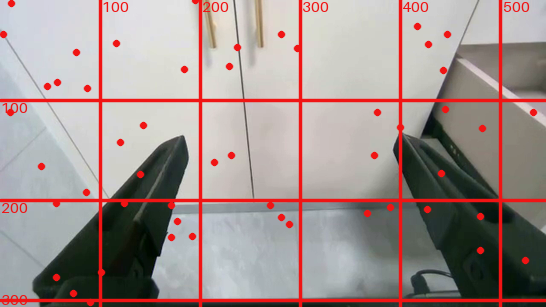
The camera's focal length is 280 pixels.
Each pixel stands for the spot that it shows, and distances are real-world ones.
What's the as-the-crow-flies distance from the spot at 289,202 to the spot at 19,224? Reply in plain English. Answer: About 577 millimetres apart.
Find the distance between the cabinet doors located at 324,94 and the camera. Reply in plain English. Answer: 559 millimetres from the camera.
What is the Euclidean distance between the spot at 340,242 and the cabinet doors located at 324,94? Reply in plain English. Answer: 443 millimetres or so.
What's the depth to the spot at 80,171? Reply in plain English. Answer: Close to 645 millimetres.
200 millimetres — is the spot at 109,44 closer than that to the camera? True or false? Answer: False
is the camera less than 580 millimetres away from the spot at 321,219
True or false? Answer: False
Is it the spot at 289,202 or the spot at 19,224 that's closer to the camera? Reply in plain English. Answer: The closer one is the spot at 19,224.
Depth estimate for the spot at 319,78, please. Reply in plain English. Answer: Approximately 536 millimetres.
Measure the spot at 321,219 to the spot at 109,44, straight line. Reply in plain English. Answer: It's about 686 millimetres.
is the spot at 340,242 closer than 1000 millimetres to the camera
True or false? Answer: True
